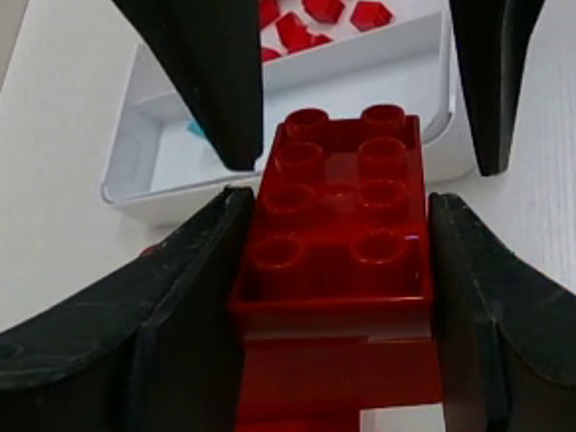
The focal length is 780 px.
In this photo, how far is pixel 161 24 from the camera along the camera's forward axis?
156mm

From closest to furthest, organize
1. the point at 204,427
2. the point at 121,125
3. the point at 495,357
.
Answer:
1. the point at 495,357
2. the point at 204,427
3. the point at 121,125

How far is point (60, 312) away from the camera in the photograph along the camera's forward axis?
9.5cm

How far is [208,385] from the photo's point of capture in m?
0.109

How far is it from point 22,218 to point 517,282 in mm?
624

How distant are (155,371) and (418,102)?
0.388m

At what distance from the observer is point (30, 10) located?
0.804 meters

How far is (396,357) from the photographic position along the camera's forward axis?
0.129 meters

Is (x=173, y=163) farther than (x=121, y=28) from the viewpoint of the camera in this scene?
No

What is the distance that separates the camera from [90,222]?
0.612 m

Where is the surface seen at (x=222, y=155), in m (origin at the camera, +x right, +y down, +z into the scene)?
(-0.015, -0.014, 0.183)

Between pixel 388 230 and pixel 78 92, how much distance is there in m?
0.612

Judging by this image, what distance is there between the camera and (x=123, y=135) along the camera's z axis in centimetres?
56.4

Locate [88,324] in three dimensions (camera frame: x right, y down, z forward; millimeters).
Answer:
(-22, 12, 89)

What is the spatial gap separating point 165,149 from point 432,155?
0.800 ft

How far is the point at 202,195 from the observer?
493mm

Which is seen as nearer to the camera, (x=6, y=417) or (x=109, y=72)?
(x=6, y=417)

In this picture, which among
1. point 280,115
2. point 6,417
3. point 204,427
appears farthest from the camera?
point 280,115

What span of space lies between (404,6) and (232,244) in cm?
39.5

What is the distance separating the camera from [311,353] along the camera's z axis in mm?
128

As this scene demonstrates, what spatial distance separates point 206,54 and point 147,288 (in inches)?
3.17

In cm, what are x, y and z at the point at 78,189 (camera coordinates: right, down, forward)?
(-16.6, -2.3, 63.8)
